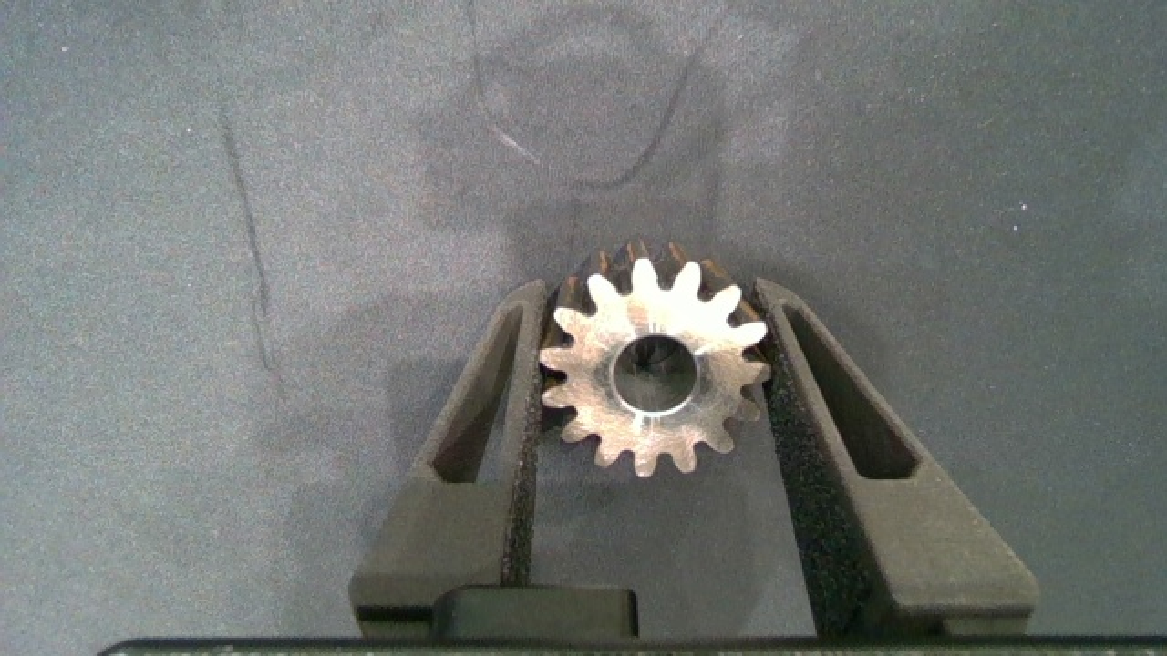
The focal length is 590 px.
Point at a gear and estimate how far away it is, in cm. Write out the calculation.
Pixel: (653, 363)
Endpoints: (631, 451), (684, 257)
Apparent span = sqrt((684 - 631)^2 + (451 - 257)^2) = 201 px
Real span: about 3.5 cm
Distance = focal length * real span / apparent span = 590 * 3.5 / 201 = 10.3 cm
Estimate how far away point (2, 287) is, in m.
0.127
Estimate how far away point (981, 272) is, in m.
0.124
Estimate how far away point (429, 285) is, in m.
0.126
